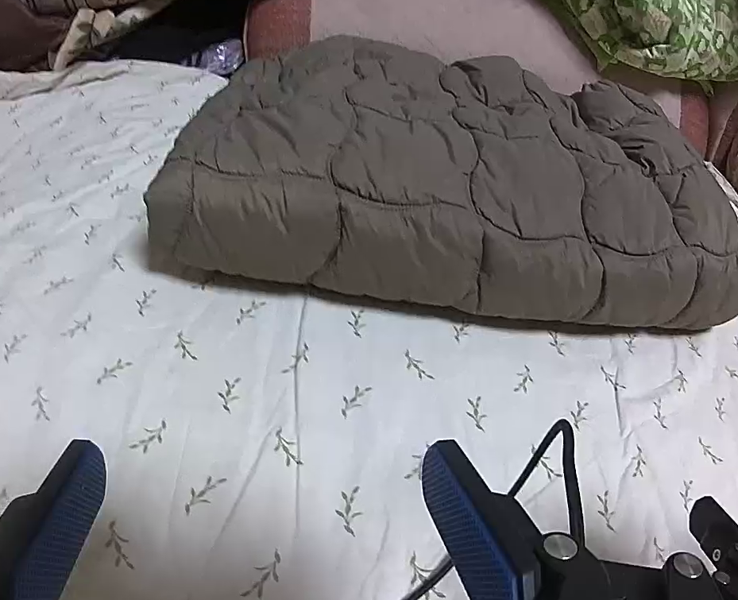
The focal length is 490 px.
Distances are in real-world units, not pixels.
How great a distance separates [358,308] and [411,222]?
8.2cm

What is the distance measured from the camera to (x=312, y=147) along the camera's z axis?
0.32 m

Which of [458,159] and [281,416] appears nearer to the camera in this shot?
[281,416]

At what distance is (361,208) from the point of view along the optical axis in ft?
1.00

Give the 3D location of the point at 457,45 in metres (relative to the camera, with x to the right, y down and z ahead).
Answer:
(0.145, -0.367, 0.643)

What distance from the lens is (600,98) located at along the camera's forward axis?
1.551 feet

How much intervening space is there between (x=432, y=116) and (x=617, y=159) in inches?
6.94

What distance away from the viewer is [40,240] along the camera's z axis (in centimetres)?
35.8

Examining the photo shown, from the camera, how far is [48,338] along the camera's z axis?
11.09 inches

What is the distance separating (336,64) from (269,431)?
331 mm

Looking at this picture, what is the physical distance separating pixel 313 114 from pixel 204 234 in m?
0.12

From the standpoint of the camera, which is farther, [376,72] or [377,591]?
[376,72]

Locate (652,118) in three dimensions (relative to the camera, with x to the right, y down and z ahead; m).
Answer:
(0.321, -0.194, 0.445)

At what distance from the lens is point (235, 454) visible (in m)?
0.25

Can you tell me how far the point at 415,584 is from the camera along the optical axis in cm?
21.3

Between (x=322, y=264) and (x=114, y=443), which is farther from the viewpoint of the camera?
(x=322, y=264)

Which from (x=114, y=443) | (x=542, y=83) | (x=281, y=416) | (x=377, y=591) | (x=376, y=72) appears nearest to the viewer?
(x=377, y=591)

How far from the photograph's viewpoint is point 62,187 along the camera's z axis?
43.0 cm

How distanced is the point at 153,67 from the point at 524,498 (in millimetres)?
728

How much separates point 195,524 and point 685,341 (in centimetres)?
42.7

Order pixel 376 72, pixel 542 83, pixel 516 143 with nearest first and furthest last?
pixel 516 143 < pixel 376 72 < pixel 542 83

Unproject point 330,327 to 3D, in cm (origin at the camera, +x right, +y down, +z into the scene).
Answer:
(-2.7, 1.9, 34.1)

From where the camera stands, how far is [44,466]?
0.708 feet
